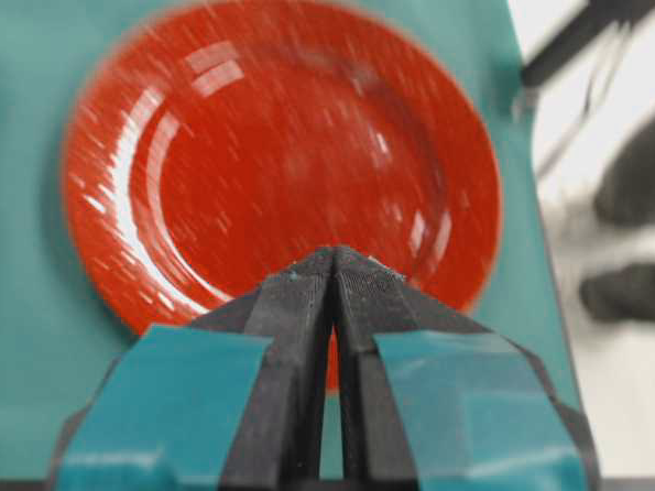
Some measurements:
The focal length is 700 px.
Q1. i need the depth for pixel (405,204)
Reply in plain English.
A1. Measured from the camera, pixel (405,204) is 0.431 m away.

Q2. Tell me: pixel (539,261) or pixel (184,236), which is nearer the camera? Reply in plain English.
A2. Measured from the camera, the closer of pixel (539,261) and pixel (184,236) is pixel (184,236).

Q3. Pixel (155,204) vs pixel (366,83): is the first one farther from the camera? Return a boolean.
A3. False

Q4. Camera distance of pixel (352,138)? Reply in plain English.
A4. The camera sees pixel (352,138) at a depth of 0.433 m.

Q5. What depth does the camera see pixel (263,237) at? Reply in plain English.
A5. From where the picture was taken, pixel (263,237) is about 0.399 m away.

